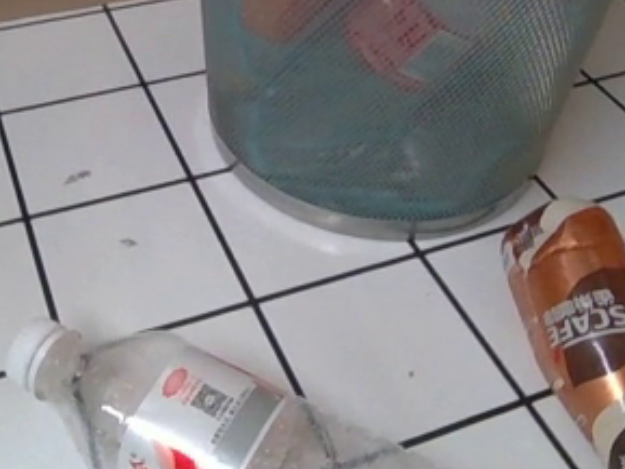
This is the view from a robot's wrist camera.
which nearer the surface at (x=176, y=232) vs the surface at (x=563, y=31): The surface at (x=563, y=31)
depth order the surface at (x=347, y=310) vs the surface at (x=55, y=100) - farther: The surface at (x=55, y=100)
distance from camera to the surface at (x=258, y=94): 454mm
the surface at (x=176, y=232) to the surface at (x=563, y=31) straight line: 230mm
range to the surface at (x=459, y=338): 452mm
